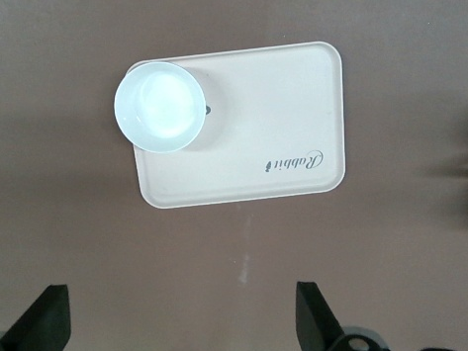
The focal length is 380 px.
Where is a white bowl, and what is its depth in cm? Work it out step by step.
Location: (160, 102)
Endpoints: (160, 61), (160, 152)
Apparent size = 152 - 61 = 91 px
Actual size: about 12.0 cm
Distance = focal length * actual size / apparent size = 380 * 12.0 / 91 = 50.1 cm
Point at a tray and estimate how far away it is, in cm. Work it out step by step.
Location: (270, 140)
Endpoints: (231, 52), (247, 200)
Apparent size = sqrt((247 - 231)^2 + (200 - 52)^2) = 149 px
Actual size: about 22.0 cm
Distance = focal length * actual size / apparent size = 380 * 22.0 / 149 = 56.1 cm
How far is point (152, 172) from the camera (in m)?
0.572
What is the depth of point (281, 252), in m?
0.604
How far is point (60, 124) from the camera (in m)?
0.558
